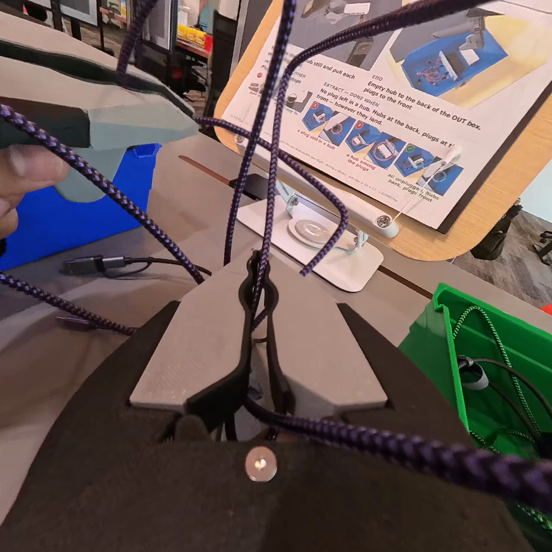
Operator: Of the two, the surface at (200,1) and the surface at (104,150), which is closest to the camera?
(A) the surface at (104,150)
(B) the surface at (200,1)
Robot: A
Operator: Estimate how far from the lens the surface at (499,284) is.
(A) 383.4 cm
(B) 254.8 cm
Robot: B
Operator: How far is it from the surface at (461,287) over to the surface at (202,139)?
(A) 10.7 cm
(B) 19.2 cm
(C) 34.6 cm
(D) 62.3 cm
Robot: D
